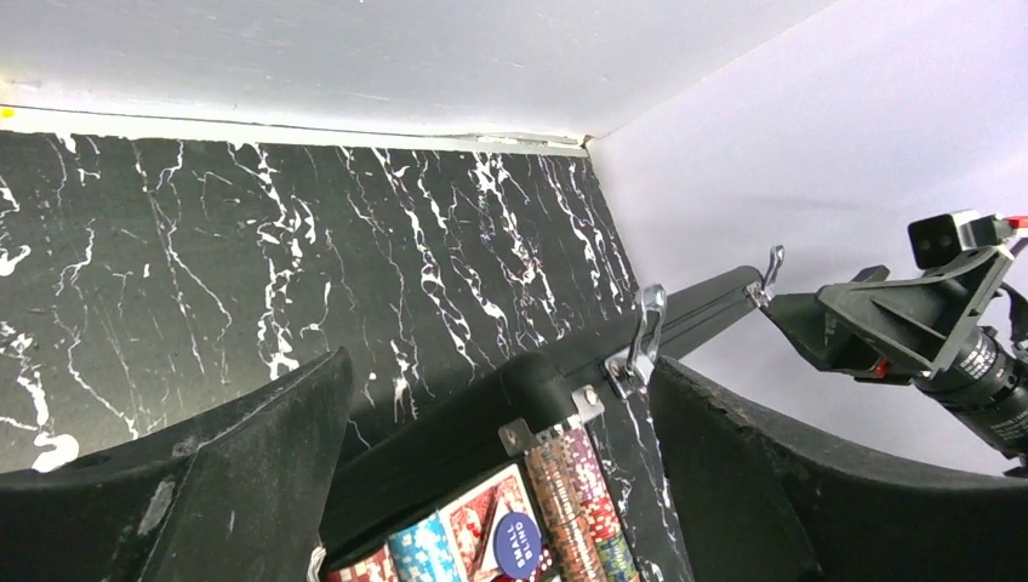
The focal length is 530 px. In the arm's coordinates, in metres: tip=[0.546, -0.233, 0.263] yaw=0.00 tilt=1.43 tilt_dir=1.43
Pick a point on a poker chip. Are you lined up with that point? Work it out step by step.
Poker chip: at (598, 508)
Going straight down, the gripper lands at: (200, 467)
Gap right in the image ≈ 0.321 m
Gap up in the image ≈ 0.001 m
Image right, in the arm's axes = (cos(yaw), sin(yaw)) = (cos(0.00), sin(0.00)) = (1.000, 0.000)
Image up, in the arm's axes = (-sin(yaw), cos(yaw)) = (0.000, 1.000)
Move = gap right × image right + gap up × image up = 0.321 × (1.000, 0.000) + 0.001 × (0.000, 1.000) = (0.321, 0.001) m
Target = tip + move = (0.546, -0.233) + (0.321, 0.001) = (0.867, -0.232) m
Length of the move = √(0.321² + 0.001²) = 0.321 m
Lined up (within 0.02 m)? 0.321 ≥ 0.02, so no
